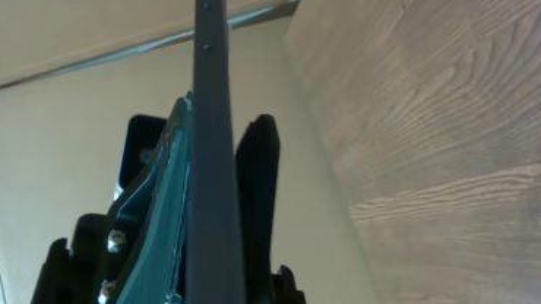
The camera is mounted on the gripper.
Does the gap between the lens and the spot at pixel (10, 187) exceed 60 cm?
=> Yes
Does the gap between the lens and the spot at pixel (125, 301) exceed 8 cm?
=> Yes
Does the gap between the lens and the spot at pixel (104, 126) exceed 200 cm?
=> No
